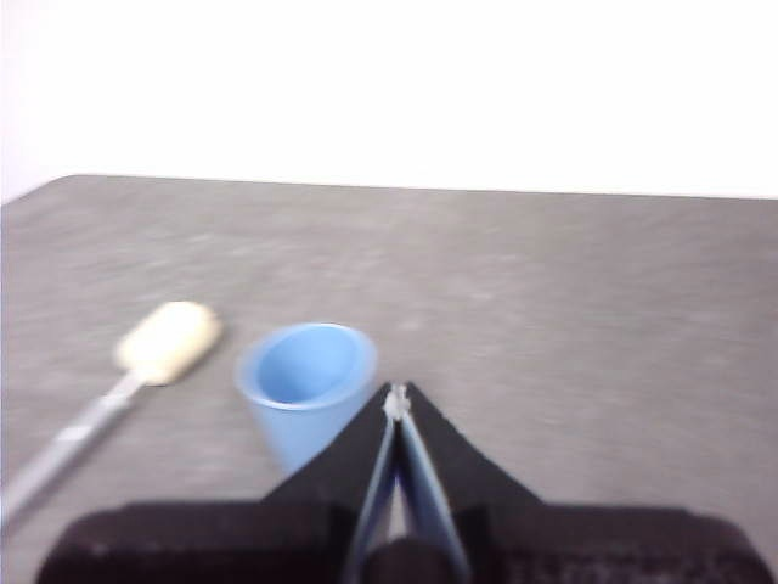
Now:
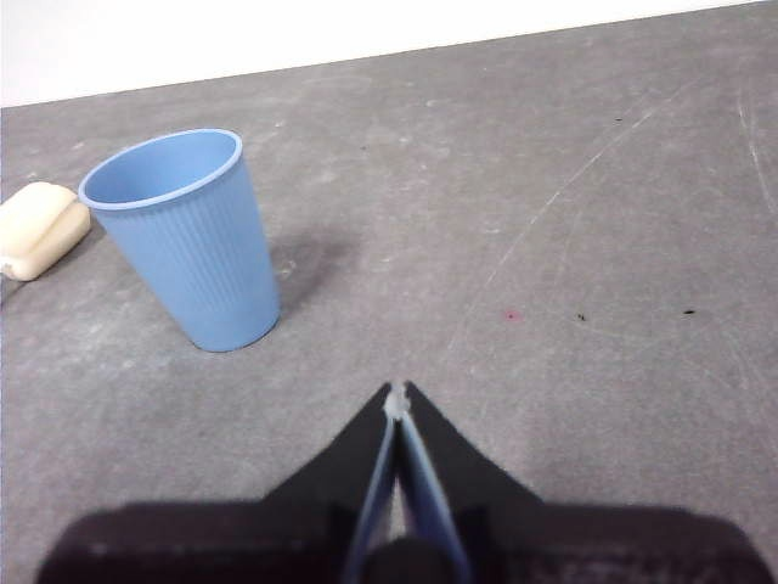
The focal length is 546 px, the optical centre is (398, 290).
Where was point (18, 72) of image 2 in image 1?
[152, 153]
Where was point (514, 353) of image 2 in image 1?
hidden
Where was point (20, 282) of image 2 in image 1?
[157, 386]
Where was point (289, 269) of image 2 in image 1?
hidden
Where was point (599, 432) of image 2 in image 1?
out of view
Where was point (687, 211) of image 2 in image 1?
[723, 436]
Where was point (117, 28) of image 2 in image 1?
[244, 134]
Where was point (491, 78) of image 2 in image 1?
[565, 240]
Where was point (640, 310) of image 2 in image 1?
hidden
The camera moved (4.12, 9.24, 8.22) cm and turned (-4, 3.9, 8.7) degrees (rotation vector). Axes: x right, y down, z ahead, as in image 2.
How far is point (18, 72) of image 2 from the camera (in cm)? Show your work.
Match in image 1: (152, 153)
Lens distortion: small
With the camera's turn undone = (152, 153) rotated by (4, -3.9, -8.7) degrees = (79, 150)
Shift in y = 150 - 72 = 78 px
Pixels from centre = 150 - 290 = -140 px
Depth = (focal length * move down - pixels from centre * move ahead) / shift = (546 * 9.24 - (-140) * 8.22) / 78 = (5045.04 - (-1150.8)) / 78 = 6195.84 / 78 = 79.4 cm
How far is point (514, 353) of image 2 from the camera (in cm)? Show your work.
Match in image 1: hidden, so can't triangulate
Estimated depth ~ 27.9 cm
